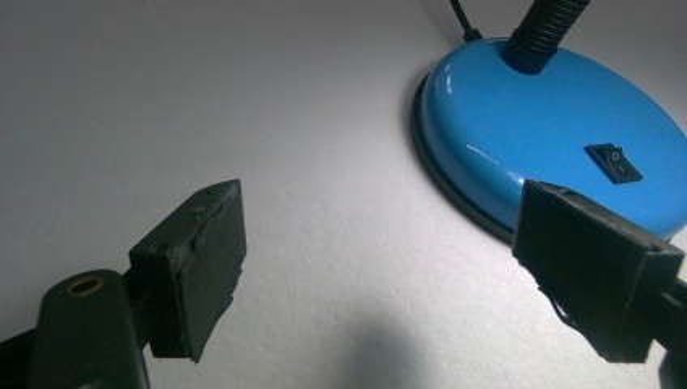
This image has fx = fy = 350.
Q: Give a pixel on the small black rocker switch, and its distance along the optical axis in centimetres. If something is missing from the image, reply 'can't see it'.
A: (x=613, y=162), 15.0 cm
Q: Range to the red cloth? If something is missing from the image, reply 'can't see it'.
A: can't see it
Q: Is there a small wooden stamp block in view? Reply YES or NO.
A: NO
